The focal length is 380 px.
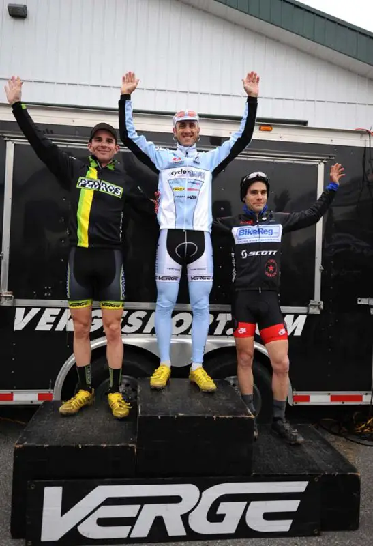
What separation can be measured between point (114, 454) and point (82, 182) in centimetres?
188

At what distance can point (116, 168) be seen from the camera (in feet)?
10.3

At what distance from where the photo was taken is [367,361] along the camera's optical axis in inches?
137

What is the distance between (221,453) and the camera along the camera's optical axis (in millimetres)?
2281

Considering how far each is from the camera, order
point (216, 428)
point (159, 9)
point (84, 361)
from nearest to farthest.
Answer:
point (216, 428) → point (84, 361) → point (159, 9)

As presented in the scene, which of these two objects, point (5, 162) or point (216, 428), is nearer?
point (216, 428)

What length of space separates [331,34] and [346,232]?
4568 mm

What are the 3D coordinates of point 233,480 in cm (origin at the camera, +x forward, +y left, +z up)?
(228, -28, -125)

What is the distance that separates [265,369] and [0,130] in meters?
3.08

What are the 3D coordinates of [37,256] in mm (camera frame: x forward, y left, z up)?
(3166, 1246, 134)

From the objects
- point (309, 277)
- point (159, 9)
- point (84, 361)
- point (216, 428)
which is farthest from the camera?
point (159, 9)

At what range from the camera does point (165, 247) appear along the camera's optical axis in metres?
2.89

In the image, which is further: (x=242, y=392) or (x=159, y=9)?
(x=159, y=9)

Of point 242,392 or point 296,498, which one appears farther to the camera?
point 242,392

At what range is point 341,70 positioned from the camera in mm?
6395

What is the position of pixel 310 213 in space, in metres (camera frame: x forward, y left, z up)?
(3.08, -1.01, 0.48)

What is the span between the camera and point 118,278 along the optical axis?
2820 mm

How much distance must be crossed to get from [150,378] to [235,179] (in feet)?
6.03

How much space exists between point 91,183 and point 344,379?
2773mm

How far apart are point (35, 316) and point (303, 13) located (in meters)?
6.33

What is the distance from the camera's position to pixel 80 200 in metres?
2.80

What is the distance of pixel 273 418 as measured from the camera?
117 inches

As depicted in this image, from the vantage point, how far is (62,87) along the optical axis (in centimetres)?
598
